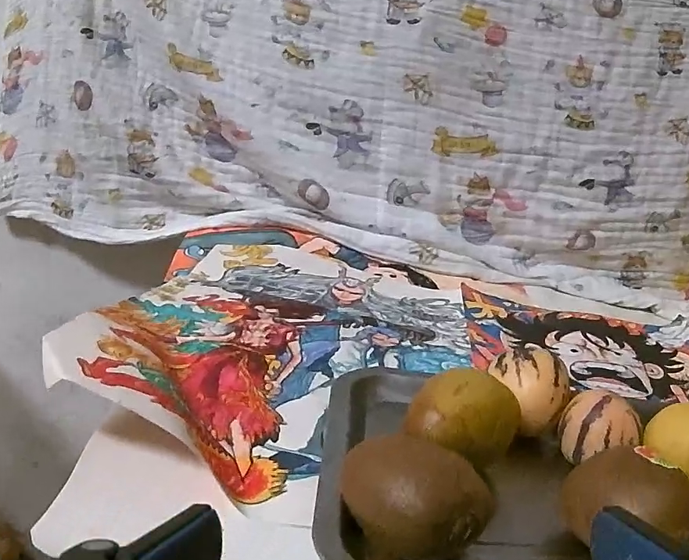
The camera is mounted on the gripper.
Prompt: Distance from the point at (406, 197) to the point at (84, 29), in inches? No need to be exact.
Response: 17 in or so.

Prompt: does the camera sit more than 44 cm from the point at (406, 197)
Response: yep

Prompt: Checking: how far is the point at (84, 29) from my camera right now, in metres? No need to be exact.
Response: The point at (84, 29) sits about 0.60 m away.

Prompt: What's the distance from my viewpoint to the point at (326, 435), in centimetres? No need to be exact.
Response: That's 29 cm.

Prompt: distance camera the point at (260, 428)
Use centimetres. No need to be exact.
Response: Close to 31 cm.

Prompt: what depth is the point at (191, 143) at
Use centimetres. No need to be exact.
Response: 64 cm, roughly.

